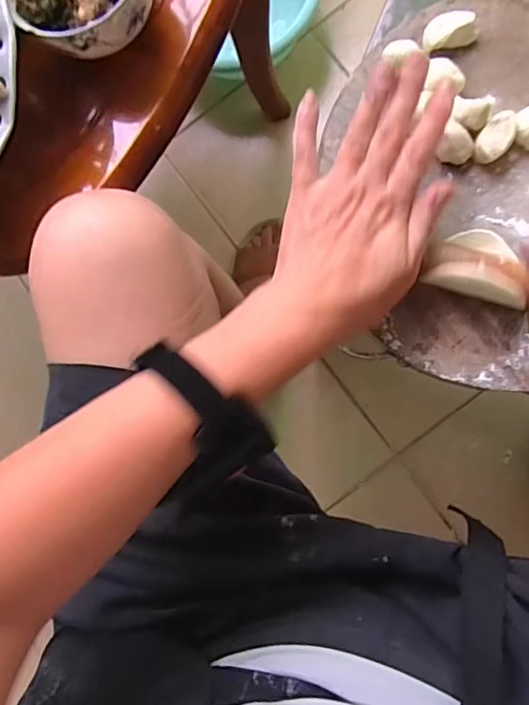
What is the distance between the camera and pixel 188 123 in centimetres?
89.4

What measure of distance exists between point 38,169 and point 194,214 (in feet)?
1.20

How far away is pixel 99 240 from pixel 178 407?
12.9 cm

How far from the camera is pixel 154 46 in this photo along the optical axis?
464 mm

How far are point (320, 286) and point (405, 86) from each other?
0.426ft

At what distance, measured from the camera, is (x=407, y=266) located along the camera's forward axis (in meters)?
0.32

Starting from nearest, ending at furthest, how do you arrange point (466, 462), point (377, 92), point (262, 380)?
1. point (262, 380)
2. point (377, 92)
3. point (466, 462)

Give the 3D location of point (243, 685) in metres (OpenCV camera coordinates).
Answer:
(-0.011, 0.199, 0.327)

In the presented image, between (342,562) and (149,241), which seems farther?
(342,562)

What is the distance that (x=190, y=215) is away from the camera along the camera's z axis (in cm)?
82.9

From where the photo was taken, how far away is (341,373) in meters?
0.81

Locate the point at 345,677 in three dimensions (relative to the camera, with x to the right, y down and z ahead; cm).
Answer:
(4.9, 19.3, 31.9)

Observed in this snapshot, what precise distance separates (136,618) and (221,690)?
0.07 metres

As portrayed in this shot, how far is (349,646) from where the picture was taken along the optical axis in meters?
0.34

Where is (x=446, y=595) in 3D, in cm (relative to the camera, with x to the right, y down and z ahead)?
(13.9, 18.6, 40.4)

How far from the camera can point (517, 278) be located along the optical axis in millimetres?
328

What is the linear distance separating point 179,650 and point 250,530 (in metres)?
0.08

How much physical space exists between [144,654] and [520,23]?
49.1cm

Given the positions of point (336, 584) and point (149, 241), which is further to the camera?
point (336, 584)

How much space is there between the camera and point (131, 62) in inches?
18.35

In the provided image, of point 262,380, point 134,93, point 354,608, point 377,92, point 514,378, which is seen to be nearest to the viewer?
point 262,380

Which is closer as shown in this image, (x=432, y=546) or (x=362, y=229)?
(x=362, y=229)

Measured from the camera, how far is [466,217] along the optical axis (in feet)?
1.19
